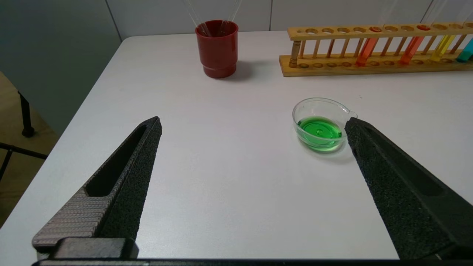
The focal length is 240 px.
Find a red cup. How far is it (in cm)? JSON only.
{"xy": [217, 47], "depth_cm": 43.7}
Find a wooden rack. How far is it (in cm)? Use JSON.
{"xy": [316, 64], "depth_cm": 49.2}
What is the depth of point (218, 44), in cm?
43.2
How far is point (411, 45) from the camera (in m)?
0.455
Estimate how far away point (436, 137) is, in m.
0.363
